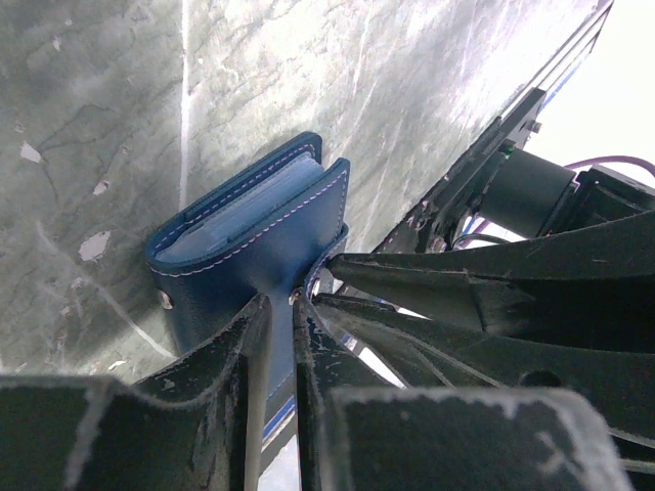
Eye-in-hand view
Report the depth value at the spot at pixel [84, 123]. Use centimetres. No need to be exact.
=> I'd say 9 cm.
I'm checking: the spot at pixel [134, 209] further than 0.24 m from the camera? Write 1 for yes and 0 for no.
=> 0
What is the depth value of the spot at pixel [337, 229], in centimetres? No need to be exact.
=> Around 17 cm.
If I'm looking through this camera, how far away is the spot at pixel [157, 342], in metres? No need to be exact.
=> Looks like 0.14 m.
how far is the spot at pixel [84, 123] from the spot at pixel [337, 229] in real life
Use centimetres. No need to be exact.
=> approx 10 cm
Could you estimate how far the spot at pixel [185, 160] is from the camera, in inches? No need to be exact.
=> 5 in from the camera.
